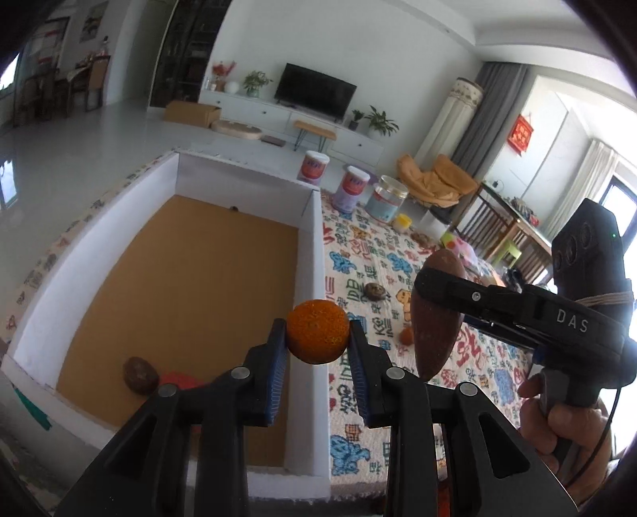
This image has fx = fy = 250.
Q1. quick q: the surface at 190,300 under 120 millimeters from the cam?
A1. No.

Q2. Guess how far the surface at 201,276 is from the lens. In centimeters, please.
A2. I'd estimate 34.7 centimeters.

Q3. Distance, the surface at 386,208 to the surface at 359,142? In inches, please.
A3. It's about 95.3 inches.

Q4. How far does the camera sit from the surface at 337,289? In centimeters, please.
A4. Roughly 44.5 centimeters.

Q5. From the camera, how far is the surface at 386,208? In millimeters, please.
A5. Close to 652 millimeters.

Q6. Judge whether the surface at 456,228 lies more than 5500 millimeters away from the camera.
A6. No.

